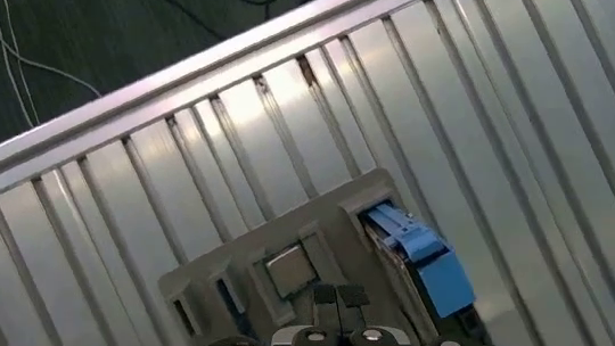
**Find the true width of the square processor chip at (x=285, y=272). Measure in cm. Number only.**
3

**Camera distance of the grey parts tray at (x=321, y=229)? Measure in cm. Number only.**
37

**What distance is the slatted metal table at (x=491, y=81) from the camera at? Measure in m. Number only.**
0.39

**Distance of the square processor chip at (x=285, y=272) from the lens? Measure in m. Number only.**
0.36

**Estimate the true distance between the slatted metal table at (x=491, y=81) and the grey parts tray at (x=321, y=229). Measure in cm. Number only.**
19

